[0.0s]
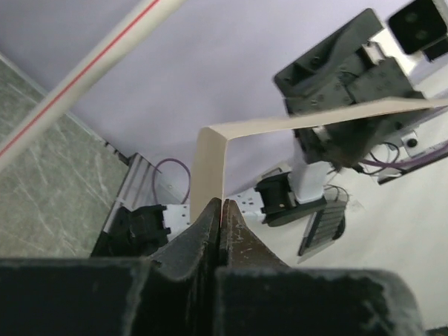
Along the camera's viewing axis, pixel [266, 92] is 29.9 inches out.
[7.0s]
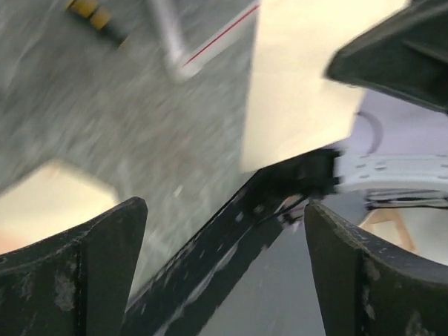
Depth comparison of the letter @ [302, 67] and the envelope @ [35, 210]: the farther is the envelope.
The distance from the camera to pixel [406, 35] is 5.1 inches.
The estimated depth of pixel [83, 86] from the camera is 17.7 inches.
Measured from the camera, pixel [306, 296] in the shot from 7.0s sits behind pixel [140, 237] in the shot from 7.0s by 20.3 inches.
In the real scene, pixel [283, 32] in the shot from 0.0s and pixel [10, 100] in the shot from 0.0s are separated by 22.6 inches, point to point.
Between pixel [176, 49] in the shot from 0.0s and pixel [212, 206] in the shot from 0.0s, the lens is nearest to pixel [212, 206] in the shot from 0.0s.
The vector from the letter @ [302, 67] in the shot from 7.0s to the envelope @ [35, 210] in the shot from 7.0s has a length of 14.9 inches.
